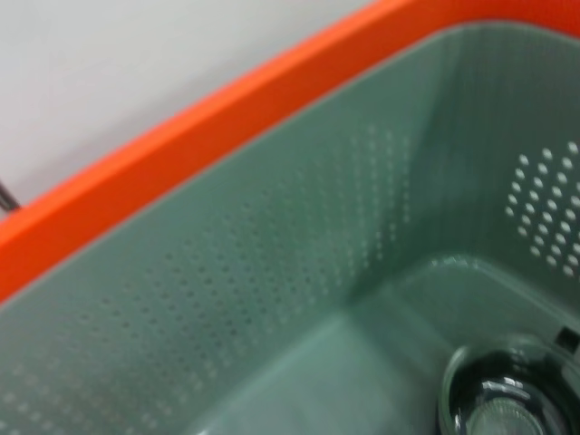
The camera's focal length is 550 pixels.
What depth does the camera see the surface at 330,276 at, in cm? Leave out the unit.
32.0
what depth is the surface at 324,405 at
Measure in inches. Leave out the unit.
12.5
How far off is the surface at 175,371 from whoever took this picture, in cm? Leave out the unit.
28.5
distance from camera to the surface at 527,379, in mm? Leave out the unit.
298
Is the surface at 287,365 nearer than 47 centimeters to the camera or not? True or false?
True.
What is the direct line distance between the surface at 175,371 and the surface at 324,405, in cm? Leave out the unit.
9.0
